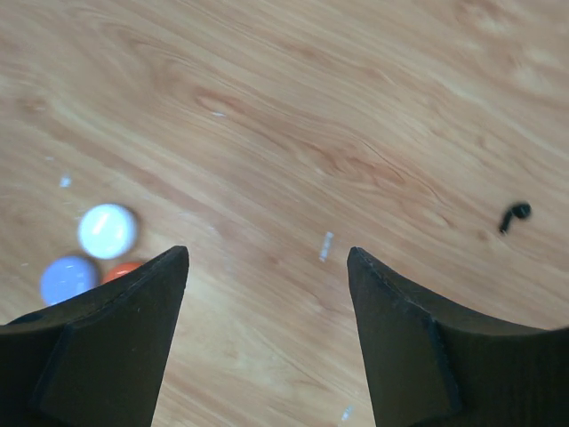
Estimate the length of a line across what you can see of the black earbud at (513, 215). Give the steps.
Real size ≈ 3.1 cm
Edge pixels: (499, 226), (529, 205)
Size in pixels = √((529 − 499)² + (226 − 205)²) = 37 px
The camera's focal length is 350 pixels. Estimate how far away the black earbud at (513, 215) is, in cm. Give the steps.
Depth = focal length × real size / size in pixels = 350 × 3.1 / 37 = 29.3 cm
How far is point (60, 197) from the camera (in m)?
0.327
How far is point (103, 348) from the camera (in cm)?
8.0
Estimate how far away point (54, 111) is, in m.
0.334
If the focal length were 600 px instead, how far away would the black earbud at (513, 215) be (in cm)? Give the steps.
Depth = focal length × real size / size in pixels = 600 × 3.1 / 37 = 50.3 cm
